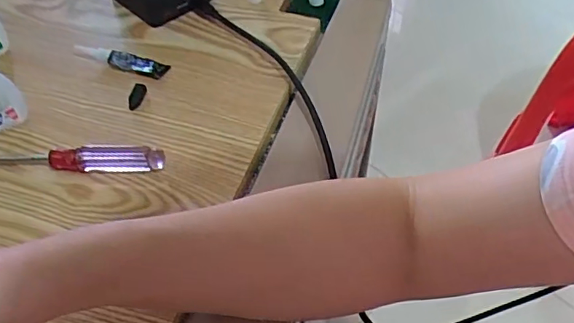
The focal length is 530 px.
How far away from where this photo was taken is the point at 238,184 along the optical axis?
0.387 meters

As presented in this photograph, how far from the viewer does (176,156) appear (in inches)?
15.85

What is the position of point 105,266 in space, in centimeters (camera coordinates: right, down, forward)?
(-8.8, 5.1, 26.6)

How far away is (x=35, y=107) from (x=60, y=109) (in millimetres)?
21

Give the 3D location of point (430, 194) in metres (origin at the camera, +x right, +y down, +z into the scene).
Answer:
(0.088, 0.020, 0.325)

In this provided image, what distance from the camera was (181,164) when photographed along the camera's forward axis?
1.306 feet

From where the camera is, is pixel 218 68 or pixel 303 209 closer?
pixel 303 209

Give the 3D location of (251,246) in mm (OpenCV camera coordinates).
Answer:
(-19, 46, 285)

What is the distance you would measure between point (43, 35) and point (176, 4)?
12.2 centimetres

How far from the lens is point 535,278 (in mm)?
298

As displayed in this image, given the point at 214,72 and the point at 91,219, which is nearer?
the point at 91,219

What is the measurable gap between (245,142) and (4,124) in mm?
181

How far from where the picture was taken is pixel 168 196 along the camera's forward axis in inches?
14.90

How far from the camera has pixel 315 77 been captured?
614mm

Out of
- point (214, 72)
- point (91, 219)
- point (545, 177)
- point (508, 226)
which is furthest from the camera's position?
point (214, 72)

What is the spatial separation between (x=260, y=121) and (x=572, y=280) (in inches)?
9.68

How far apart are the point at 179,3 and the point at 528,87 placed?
67.83 inches

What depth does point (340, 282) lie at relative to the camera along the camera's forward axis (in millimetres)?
296

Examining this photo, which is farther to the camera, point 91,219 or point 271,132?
point 271,132

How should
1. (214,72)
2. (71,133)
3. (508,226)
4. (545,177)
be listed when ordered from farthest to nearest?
(214,72) → (71,133) → (508,226) → (545,177)

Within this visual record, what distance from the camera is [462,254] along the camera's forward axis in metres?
0.303

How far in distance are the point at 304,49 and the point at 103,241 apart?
0.273 metres

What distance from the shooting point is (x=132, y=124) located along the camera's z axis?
0.423 metres
